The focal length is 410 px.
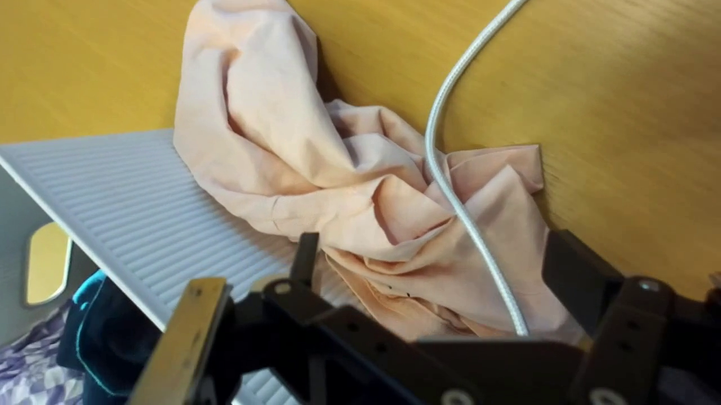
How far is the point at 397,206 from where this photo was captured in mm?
230

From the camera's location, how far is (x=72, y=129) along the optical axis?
46.4 cm

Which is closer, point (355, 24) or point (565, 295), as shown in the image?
point (565, 295)

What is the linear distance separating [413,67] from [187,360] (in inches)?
8.62

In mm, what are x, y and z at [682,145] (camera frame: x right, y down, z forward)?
(160, -29, 205)

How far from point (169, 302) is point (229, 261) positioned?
0.147ft

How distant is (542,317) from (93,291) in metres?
0.347

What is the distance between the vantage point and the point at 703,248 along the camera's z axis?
0.212 meters

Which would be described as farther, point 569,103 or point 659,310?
point 569,103

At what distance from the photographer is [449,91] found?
0.250m

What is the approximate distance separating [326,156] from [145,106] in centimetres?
25.1

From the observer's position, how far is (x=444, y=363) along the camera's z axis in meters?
0.085

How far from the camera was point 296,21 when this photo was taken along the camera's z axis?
261 millimetres

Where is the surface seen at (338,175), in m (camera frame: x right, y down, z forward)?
(-0.013, -0.016, 0.237)

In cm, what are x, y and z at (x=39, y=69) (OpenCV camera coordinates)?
(-36.0, -15.1, 46.4)

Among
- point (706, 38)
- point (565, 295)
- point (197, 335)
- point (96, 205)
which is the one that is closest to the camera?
point (197, 335)

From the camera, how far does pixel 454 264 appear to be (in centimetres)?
24.5

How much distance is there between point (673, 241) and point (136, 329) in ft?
1.085

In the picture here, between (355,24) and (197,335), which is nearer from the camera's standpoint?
(197,335)

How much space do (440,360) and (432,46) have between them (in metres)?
0.208

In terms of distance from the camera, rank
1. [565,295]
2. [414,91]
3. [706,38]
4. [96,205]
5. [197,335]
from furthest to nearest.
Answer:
[414,91], [96,205], [706,38], [565,295], [197,335]

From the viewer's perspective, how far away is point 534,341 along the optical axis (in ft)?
0.317

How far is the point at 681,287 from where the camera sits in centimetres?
22.3
